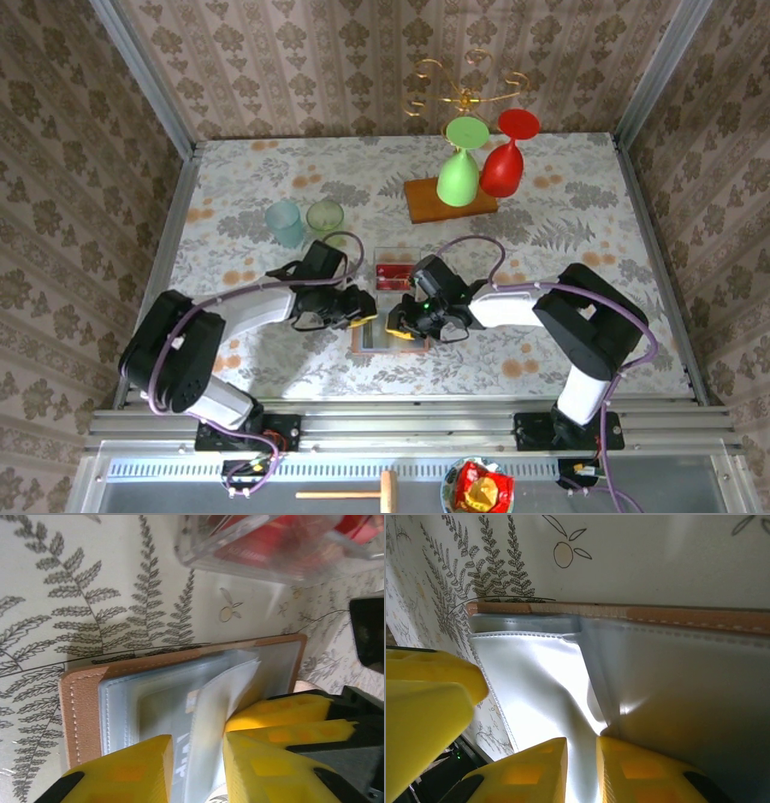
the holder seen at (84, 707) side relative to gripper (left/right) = left
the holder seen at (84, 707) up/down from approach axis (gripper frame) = 0.02 metres up
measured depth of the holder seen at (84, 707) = 0.08 metres
